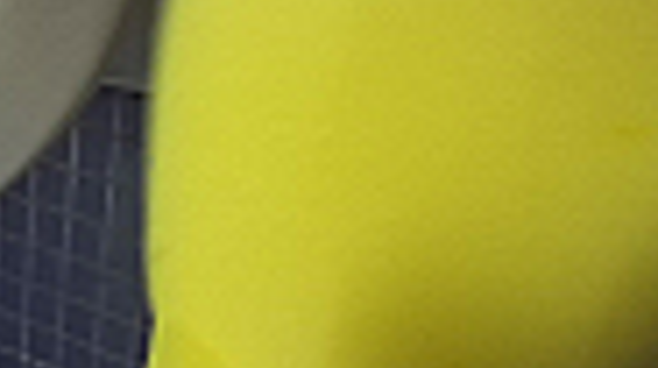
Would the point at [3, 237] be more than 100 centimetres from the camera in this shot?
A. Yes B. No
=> B
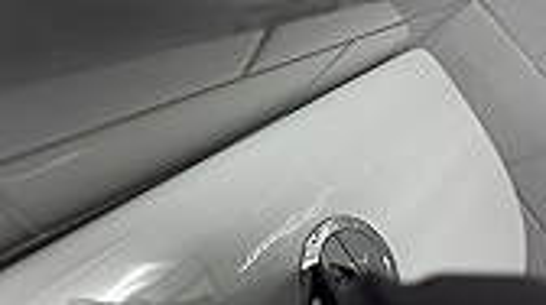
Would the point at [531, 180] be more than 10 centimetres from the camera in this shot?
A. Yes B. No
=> A
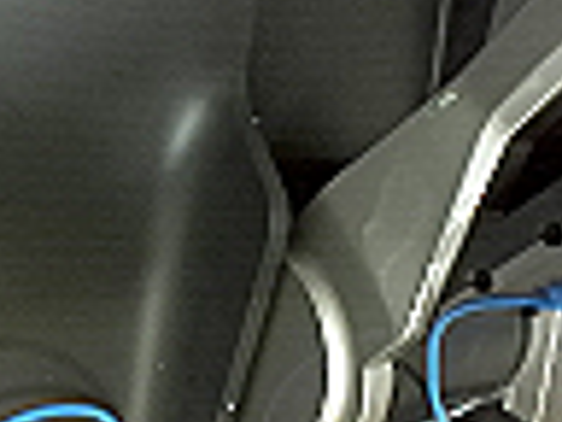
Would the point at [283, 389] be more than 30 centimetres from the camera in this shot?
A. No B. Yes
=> A
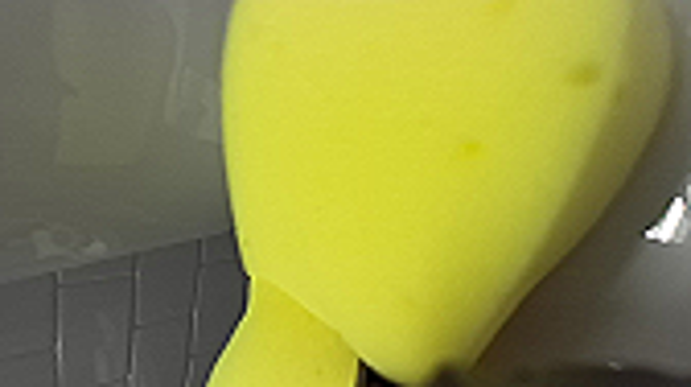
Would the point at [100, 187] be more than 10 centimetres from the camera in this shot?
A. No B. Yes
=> B
